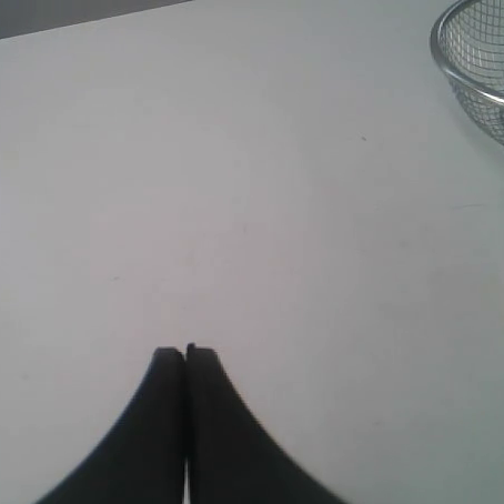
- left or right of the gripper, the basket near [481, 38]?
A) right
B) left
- A) right
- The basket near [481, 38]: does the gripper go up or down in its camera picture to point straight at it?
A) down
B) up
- B) up
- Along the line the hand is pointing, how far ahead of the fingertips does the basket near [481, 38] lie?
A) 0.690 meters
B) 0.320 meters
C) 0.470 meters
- B) 0.320 meters
